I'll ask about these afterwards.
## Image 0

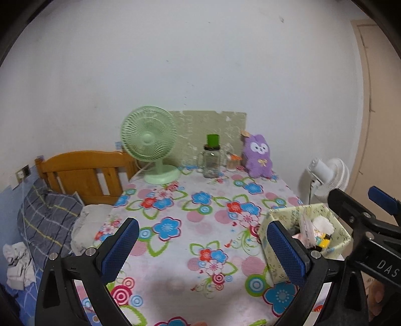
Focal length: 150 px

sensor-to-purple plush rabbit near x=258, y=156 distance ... 26.5 inches.
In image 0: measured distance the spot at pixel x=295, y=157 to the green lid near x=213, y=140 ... 22.1 inches.
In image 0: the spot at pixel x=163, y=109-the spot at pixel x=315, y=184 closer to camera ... The spot at pixel x=163, y=109.
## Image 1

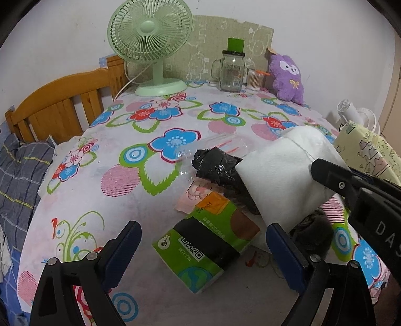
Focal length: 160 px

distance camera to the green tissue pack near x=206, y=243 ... 4.2 inches.
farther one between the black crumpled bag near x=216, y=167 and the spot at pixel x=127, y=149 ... The spot at pixel x=127, y=149.
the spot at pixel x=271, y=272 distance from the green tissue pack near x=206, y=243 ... 2.9 inches.
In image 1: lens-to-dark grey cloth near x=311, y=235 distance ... 3.9 inches.
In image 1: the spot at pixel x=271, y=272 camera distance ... 4.4 inches.
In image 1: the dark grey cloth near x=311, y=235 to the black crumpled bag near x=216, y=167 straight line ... 4.2 inches.
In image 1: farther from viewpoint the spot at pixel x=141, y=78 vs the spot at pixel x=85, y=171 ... The spot at pixel x=141, y=78.
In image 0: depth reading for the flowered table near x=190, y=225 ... 16.7 inches.
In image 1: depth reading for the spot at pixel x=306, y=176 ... 4.3 inches.
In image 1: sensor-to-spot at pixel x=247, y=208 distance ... 5.8 inches.
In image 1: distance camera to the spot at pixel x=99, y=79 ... 19.0 inches.
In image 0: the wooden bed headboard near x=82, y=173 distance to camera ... 29.2 inches.
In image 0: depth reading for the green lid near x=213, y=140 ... 24.6 inches.
